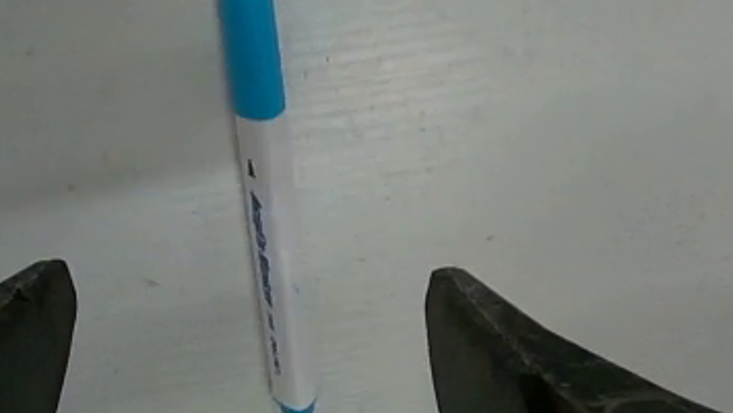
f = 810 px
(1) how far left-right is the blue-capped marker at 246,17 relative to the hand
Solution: left 0.2 cm
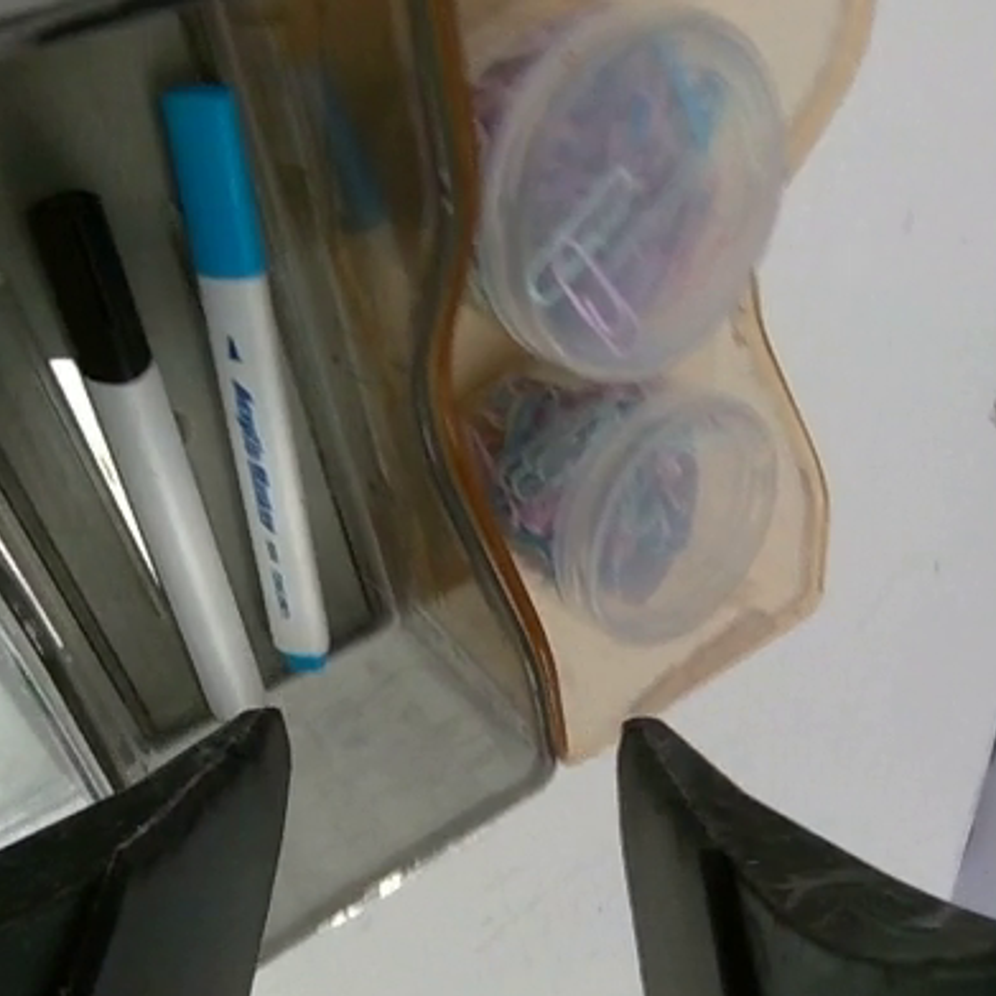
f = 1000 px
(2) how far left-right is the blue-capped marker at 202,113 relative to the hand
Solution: left 4.2 cm
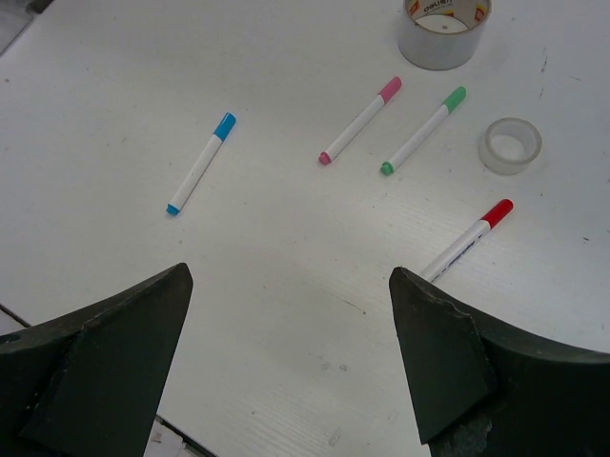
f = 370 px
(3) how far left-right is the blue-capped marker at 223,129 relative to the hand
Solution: left 8.1 cm
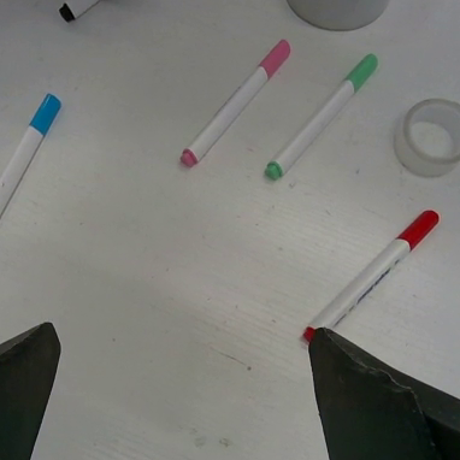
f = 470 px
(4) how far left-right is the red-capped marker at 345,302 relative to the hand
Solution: right 9.9 cm
